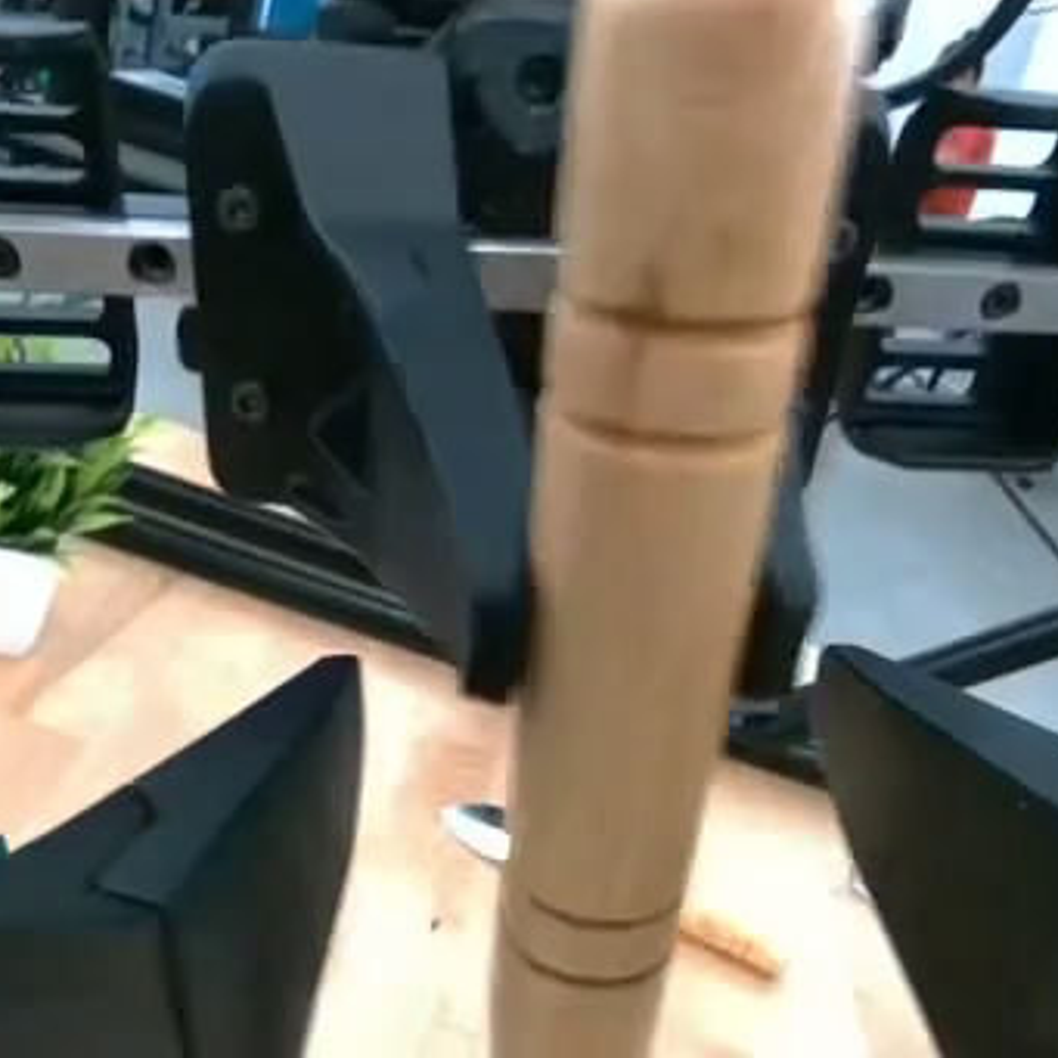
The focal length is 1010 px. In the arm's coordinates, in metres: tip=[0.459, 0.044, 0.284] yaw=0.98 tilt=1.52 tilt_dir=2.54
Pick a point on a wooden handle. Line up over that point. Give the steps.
Wooden handle: pixel (718, 23)
Where the gripper would land: below the picture
Offset right in the picture ≈ -0.016 m
Offset up in the picture ≈ -0.031 m, ignoring height (the point only appears above the landing spot because of the viewpoint)
Picture right, in the arm's axes = (cos(yaw), sin(yaw)) = (cos(0.98), sin(0.98)) = (0.557, 0.830)
Picture up, in the arm's axes = (-sin(yaw), cos(yaw)) = (-0.830, 0.557)
Move = offset right × picture right + offset up × picture up = -0.016 × (0.557, 0.830) + (-0.031) × (-0.830, 0.557) = (0.017, -0.031) m
Goal = tip + move = (0.459, 0.044) + (0.017, -0.031) = (0.476, 0.013) m
Distance to move = √(0.017² + (-0.031)²) = 0.035 m
Lined up to begin with (within 0.02 m)? 0.035 ≥ 0.02, so no
